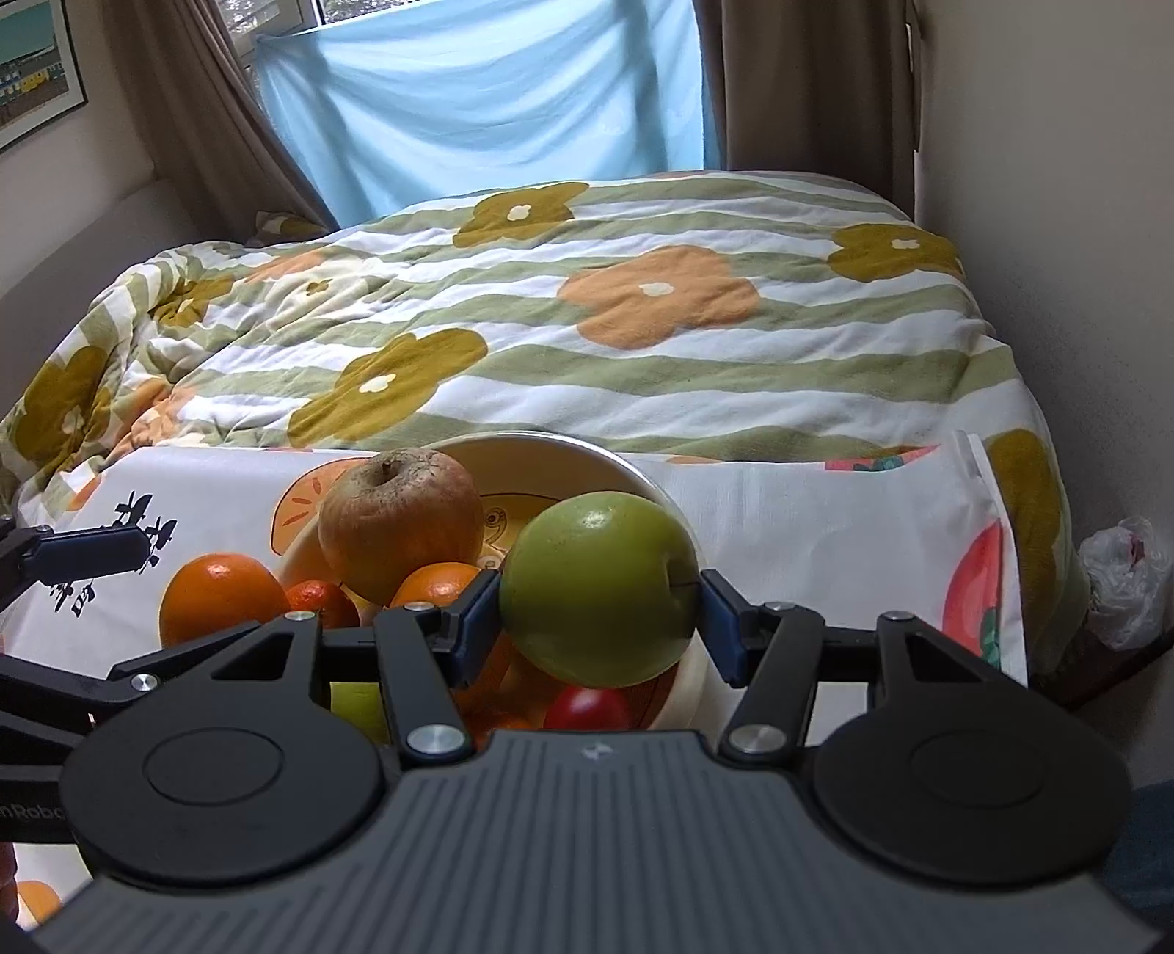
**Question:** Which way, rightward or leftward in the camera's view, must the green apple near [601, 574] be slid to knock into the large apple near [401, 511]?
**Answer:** leftward

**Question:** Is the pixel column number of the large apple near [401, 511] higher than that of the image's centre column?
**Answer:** no

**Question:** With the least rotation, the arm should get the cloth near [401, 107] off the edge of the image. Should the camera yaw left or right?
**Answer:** right

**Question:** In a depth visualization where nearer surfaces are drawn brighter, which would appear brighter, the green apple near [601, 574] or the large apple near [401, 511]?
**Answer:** the green apple

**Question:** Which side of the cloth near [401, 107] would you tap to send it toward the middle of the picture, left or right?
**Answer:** left

